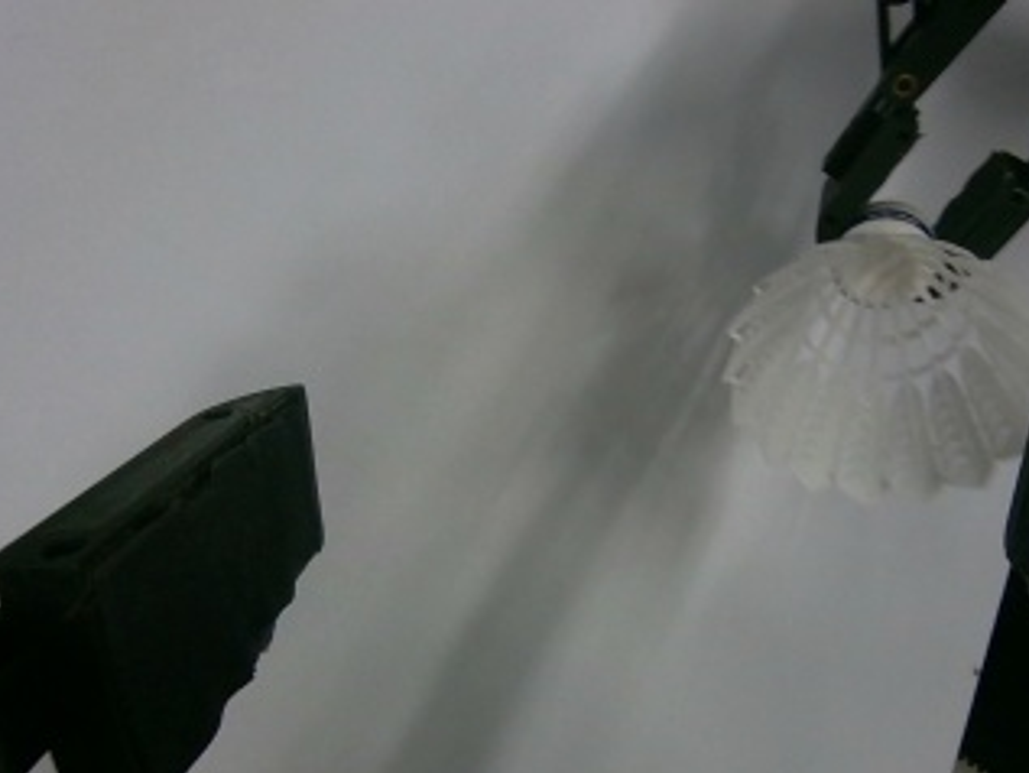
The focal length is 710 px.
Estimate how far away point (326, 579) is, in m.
0.201
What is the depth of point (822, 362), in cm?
17.0
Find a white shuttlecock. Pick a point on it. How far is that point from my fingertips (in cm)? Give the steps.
Where the fingertips would meet: pixel (657, 437), depth ≈ 11.4 cm
White shuttlecock: pixel (891, 378), depth ≈ 16.7 cm
Ahead = object depth - fingertip depth = 16.7 - 11.4 = 5.3 cm
Right of the fingertips ≈ 6.0 cm
Down from the fingertips ≈ -1.0 cm
Straight-line distance = √(ahead² + right² + down²) = √(5.3² + 6.0² + (-1.0)²) = 8.1 cm
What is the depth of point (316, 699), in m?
0.191
